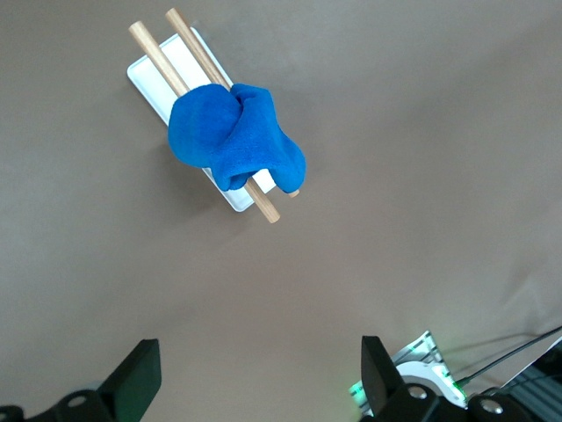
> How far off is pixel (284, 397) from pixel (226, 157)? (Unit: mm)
491
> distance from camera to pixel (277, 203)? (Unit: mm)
525
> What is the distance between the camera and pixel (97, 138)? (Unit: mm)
441
